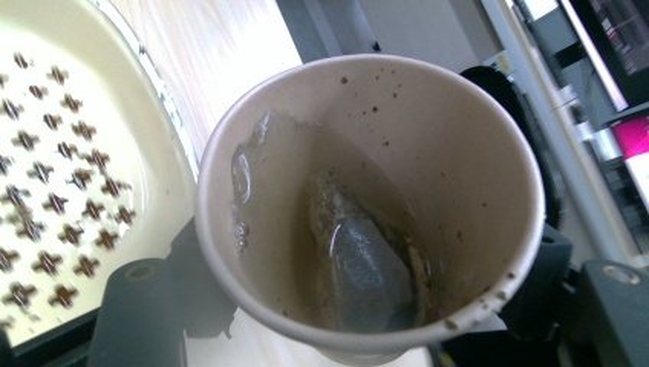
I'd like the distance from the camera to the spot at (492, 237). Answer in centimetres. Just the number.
7.6
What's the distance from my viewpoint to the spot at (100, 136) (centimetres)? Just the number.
13.6
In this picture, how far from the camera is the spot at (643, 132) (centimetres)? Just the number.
103.5
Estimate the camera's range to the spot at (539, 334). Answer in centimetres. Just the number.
7.6
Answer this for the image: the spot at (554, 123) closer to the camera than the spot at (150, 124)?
no
